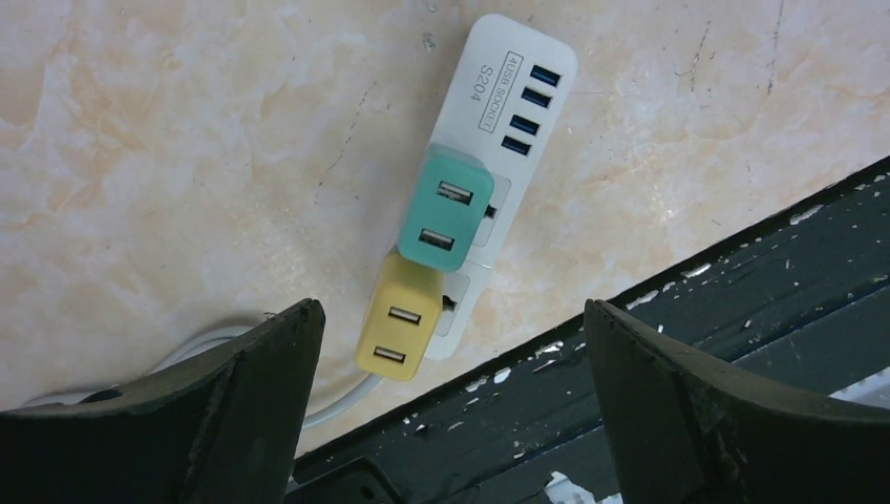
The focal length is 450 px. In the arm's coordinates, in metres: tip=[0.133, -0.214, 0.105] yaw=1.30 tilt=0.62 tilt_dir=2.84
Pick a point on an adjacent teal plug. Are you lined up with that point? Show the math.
Adjacent teal plug: pixel (456, 186)
Spot straight below the gripper: (451, 282)
Gap right in the image ≈ 0.002 m
Gap up in the image ≈ 0.039 m
Image right, in the arm's axes = (cos(yaw), sin(yaw)) = (cos(1.30), sin(1.30)) = (0.267, 0.964)
Image up, in the arm's axes = (-sin(yaw), cos(yaw)) = (-0.964, 0.267)
Move = gap right × image right + gap up × image up = 0.002 × (0.267, 0.964) + 0.039 × (-0.964, 0.267) = (-0.037, 0.012) m
Target = tip + move = (0.133, -0.214) + (-0.037, 0.012) = (0.096, -0.202) m
Length of the move = √((-0.037)² + 0.012²) = 0.039 m
Lined up (within 0.02 m)? 0.039 ≥ 0.02, so no
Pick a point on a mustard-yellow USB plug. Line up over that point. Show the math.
Mustard-yellow USB plug: pixel (406, 301)
Spot straight below the gripper: (451, 282)
Gap right in the image ≈ -0.017 m
Gap up in the image ≈ -0.004 m
Image right, in the arm's axes = (cos(yaw), sin(yaw)) = (cos(1.30), sin(1.30)) = (0.267, 0.964)
Image up, in the arm's axes = (-sin(yaw), cos(yaw)) = (-0.964, 0.267)
Move = gap right × image right + gap up × image up = -0.017 × (0.267, 0.964) + (-0.004) × (-0.964, 0.267) = (-0.001, -0.017) m
Target = tip + move = (0.133, -0.214) + (-0.001, -0.017) = (0.132, -0.231) m
Length of the move = √((-0.001)² + (-0.017)²) = 0.017 m
Lined up before the move (within 0.02 m)? 0.017 < 0.02, so yes
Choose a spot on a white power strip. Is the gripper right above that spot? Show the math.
White power strip: pixel (511, 51)
Spot straight below the gripper: (451, 282)
Gap right in the image ≈ 0.026 m
Gap up in the image ≈ 0.090 m
Image right, in the arm's axes = (cos(yaw), sin(yaw)) = (cos(1.30), sin(1.30)) = (0.267, 0.964)
Image up, in the arm's axes = (-sin(yaw), cos(yaw)) = (-0.964, 0.267)
Move = gap right × image right + gap up × image up = 0.026 × (0.267, 0.964) + 0.090 × (-0.964, 0.267) = (-0.080, 0.049) m
Target = tip + move = (0.133, -0.214) + (-0.080, 0.049) = (0.053, -0.165) m
Length of the move = √((-0.080)² + 0.049²) = 0.094 m
Lined up (within 0.02 m)? 0.094 ≥ 0.02, so no
